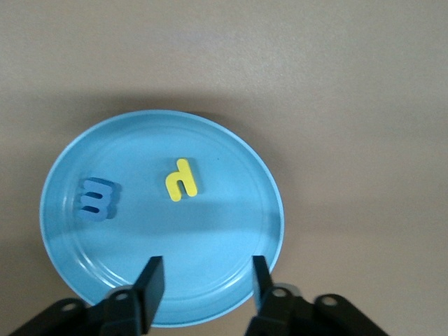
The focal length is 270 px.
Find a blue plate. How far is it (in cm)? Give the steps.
Pixel: (122, 204)
Opposite edges: (48, 176), (277, 256)
Size in pixels = sqrt((277 - 48)**2 + (256 - 176)**2) = 243 px
Actual size ~ 19.3 cm
Depth = focal length * actual size / size in pixels = 270 * 19.3 / 243 = 21.4 cm
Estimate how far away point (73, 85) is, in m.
0.21
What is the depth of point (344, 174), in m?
0.24
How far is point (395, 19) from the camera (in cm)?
20.6
